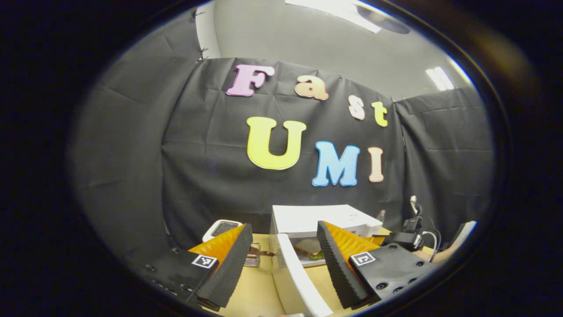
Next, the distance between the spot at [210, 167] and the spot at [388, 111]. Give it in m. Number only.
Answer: 1.595
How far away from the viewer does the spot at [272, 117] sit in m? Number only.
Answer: 0.800
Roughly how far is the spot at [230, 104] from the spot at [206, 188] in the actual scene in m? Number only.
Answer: 0.562
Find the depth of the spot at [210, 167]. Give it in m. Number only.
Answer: 0.680
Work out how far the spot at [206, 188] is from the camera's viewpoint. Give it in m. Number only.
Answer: 0.669
